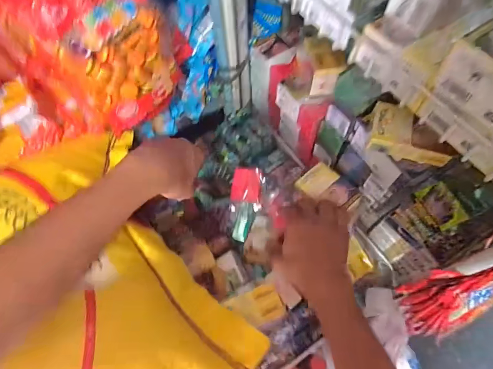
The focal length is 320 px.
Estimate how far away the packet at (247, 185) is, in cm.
53.0
